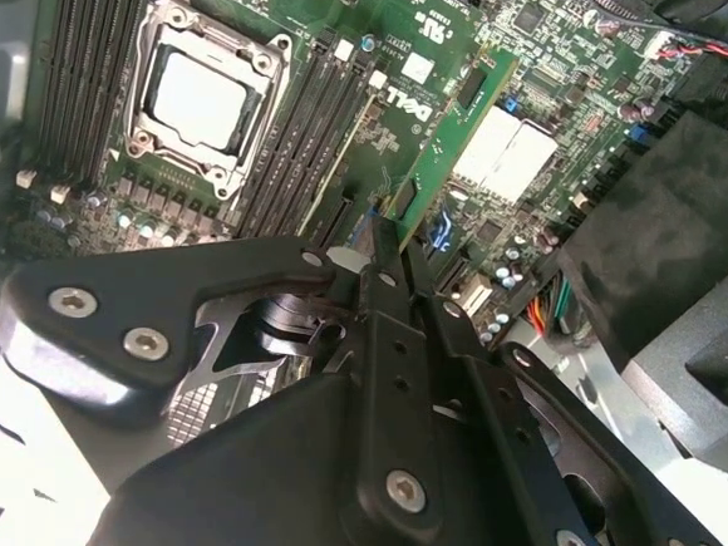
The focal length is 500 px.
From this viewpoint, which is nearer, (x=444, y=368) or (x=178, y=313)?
(x=178, y=313)

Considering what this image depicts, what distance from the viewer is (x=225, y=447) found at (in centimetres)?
6.8

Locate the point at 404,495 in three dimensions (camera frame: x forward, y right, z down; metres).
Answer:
(0.065, 0.005, 0.029)

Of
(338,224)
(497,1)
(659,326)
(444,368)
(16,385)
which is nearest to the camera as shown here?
(16,385)

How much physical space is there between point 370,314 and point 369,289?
1.6cm

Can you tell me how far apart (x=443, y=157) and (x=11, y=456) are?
13.4 centimetres

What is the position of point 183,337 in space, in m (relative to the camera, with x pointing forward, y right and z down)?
(0.078, -0.029, 0.010)

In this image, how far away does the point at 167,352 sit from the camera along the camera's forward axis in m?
0.074

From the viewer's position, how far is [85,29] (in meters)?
0.251

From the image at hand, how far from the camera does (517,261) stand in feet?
1.036

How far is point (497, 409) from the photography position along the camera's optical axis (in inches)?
3.58

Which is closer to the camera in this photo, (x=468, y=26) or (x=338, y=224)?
(x=468, y=26)

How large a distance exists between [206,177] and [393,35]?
0.430 feet

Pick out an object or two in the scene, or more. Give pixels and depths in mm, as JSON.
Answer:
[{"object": "stick", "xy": [465, 127], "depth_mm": 156}, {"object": "motherboard", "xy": [394, 39], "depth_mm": 251}]

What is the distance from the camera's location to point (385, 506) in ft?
0.203

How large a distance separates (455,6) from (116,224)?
0.778ft

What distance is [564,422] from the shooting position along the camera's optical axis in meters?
0.108

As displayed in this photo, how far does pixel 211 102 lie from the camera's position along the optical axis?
26.4cm
